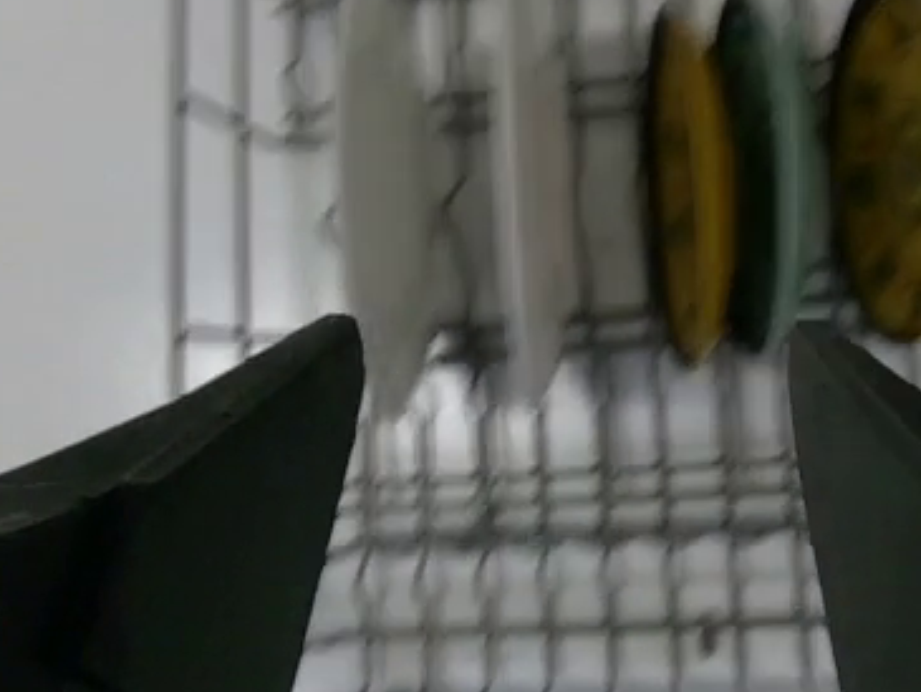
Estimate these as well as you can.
**Question:** The plates at <912, 157> is on the left or the right of the end effector?
**Answer:** Right, that's it.

**Question:** What advance is still needed to bring the fingertips level with the plates at <912, 157>?
**Answer:** 180mm or so.

**Question:** What forward advance puts the fingertips level with the dish rack at <177, 119>?
**Answer:** Looks like 287mm.

**Question:** Should you shift left or right to be lined up with the dish rack at <177, 119>?
**Answer:** I'd say left.

